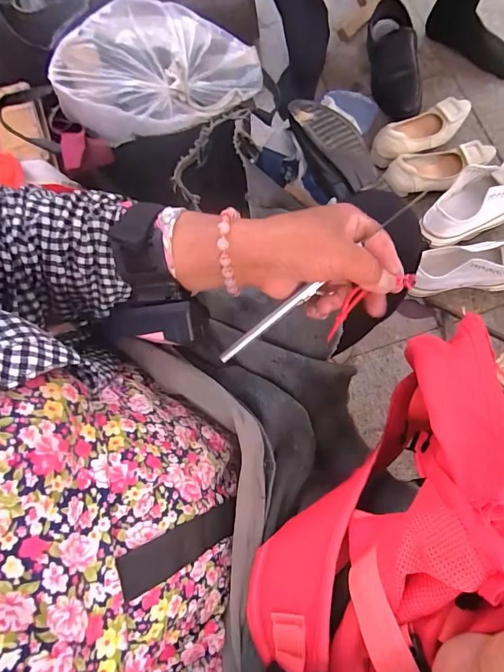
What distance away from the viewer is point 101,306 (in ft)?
1.040

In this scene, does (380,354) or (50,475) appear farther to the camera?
(380,354)

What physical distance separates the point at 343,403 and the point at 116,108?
0.543 meters

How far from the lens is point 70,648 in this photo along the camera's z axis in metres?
0.185

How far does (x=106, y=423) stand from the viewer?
0.266 meters

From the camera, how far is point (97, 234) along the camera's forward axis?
288 millimetres

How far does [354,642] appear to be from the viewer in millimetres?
236

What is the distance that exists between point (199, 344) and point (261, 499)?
141mm

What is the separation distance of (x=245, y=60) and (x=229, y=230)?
57.1cm

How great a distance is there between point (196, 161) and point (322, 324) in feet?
1.229

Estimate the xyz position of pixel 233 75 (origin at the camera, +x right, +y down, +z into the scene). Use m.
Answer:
(-0.019, -0.414, 0.687)

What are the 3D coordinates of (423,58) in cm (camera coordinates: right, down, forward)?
(41.0, -63.7, 92.4)

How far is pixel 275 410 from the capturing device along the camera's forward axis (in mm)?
351

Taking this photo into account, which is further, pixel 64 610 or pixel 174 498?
pixel 174 498

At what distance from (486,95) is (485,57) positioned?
0.091 meters

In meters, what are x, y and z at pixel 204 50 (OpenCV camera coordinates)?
(-0.064, -0.448, 0.690)

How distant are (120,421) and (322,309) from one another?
16.0 cm

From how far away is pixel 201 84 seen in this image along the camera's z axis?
65.6cm

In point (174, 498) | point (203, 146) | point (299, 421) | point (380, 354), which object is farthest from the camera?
point (380, 354)

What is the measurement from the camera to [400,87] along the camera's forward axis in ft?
2.807

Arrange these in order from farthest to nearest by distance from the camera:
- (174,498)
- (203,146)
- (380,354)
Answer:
(380,354) > (203,146) > (174,498)

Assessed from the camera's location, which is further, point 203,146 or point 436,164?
point 436,164

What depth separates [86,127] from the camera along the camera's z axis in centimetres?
66.1
